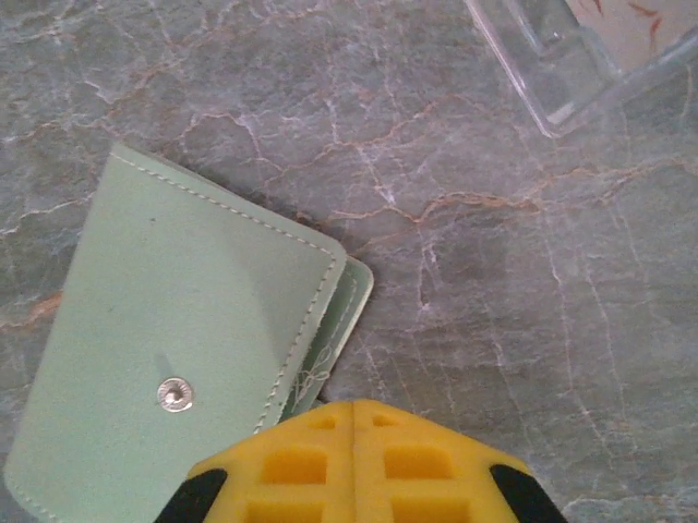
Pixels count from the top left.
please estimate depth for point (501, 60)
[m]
Depth: 0.108 m.
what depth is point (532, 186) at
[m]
About 0.108 m from the camera.
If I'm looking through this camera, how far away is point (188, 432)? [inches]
Somewhere near 4.4 in.
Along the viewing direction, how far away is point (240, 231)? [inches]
It's 4.2 in away.
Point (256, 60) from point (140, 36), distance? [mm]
About 40 mm.
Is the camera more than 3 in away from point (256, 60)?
yes
